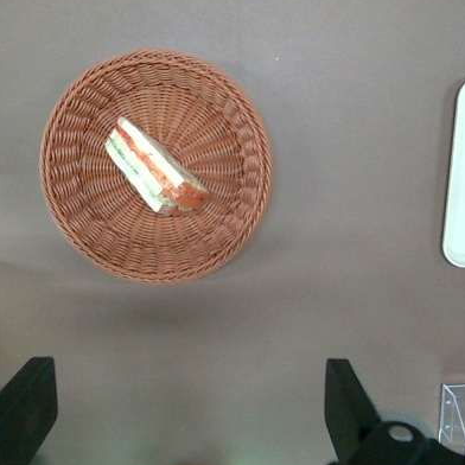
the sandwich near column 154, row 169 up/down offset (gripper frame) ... up by 4.7cm
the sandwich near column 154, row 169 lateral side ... left
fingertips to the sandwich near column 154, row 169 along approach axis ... 37.6cm
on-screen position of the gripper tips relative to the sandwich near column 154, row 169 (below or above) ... below
